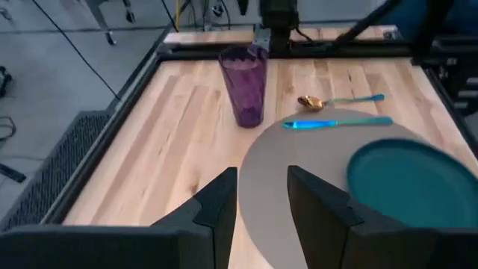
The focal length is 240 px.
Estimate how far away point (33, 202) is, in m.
0.72
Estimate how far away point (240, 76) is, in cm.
42.7
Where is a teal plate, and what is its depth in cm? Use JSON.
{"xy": [408, 180], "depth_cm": 40.8}
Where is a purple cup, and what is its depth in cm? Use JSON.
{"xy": [243, 60], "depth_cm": 46.6}
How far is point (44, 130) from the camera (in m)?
1.92
